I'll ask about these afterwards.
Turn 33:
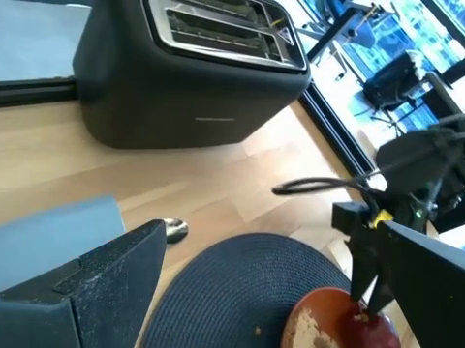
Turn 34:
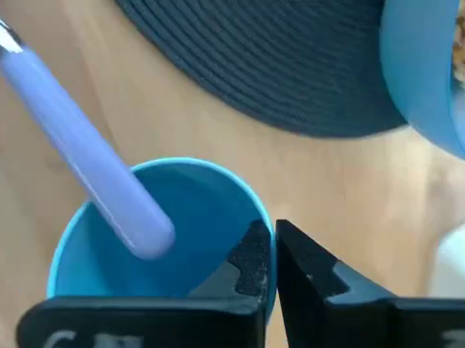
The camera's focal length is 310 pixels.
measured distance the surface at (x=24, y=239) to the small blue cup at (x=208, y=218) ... 92 mm
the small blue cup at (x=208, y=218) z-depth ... 136 mm
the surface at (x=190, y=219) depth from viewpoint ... 138 mm
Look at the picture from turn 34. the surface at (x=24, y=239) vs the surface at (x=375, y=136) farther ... The surface at (x=375, y=136)
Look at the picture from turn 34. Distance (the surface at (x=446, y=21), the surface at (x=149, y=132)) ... 145 mm
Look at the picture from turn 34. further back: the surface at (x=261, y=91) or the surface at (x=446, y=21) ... The surface at (x=261, y=91)
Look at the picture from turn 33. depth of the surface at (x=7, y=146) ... 327 mm
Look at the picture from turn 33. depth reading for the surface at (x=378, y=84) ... 3055 mm
